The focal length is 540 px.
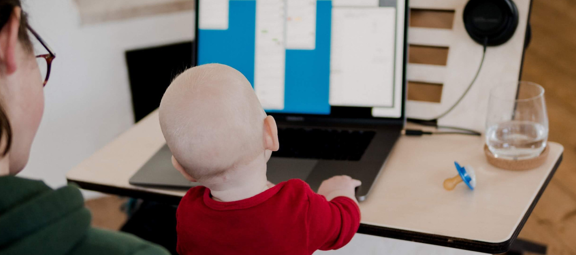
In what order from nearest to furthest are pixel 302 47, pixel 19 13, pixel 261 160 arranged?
pixel 19 13, pixel 261 160, pixel 302 47

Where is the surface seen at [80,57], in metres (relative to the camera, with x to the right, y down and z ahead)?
(-0.70, -0.23, 1.81)

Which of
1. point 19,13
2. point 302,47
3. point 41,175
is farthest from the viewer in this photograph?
point 41,175

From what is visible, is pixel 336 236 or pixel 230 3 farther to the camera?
pixel 230 3

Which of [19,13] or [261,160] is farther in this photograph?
[261,160]

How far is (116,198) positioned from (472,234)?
5.56 ft

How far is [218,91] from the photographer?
708 millimetres

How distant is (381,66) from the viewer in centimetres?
112

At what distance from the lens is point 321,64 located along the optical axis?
115 centimetres

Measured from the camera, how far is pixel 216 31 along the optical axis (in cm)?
120

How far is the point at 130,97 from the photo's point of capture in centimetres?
199

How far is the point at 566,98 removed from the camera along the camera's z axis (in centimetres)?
272

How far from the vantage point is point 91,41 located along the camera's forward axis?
1.82m

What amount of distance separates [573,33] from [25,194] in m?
3.67

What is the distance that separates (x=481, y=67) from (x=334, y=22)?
32 cm

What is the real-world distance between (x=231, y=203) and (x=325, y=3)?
1.79ft

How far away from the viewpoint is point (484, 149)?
104cm

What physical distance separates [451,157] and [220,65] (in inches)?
21.1

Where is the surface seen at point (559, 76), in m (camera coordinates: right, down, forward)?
(1.44, -0.27, 2.96)

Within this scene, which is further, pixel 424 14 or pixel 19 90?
pixel 424 14

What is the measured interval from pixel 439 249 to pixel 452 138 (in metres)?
0.23

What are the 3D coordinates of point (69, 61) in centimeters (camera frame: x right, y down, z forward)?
(-73, -22, 178)

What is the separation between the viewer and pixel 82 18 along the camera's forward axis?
69.5 inches
